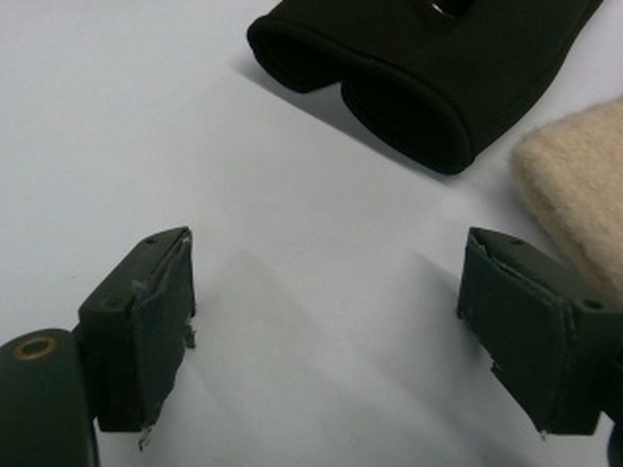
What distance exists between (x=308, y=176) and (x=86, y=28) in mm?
112

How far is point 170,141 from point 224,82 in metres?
0.030

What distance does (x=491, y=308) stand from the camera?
83mm

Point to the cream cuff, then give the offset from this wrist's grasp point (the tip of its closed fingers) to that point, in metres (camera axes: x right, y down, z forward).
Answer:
[604, 209], offset (0.065, -0.012, -0.011)

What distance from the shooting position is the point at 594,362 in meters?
0.064

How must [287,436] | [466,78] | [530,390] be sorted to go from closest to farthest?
[530,390] → [287,436] → [466,78]

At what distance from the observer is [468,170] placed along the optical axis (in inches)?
5.12

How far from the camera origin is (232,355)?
101mm

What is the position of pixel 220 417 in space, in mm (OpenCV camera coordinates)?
(-21, 42, 95)

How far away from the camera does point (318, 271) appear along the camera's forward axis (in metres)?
0.113

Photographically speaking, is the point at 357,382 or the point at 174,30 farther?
the point at 174,30

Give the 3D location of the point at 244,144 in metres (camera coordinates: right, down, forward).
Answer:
(-0.021, -0.028, 0.133)

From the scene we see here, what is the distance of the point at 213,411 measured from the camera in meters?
0.095

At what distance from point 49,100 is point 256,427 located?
12.7 centimetres

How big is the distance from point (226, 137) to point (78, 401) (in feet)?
0.327

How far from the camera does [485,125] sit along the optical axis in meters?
0.117

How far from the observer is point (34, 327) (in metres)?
0.103
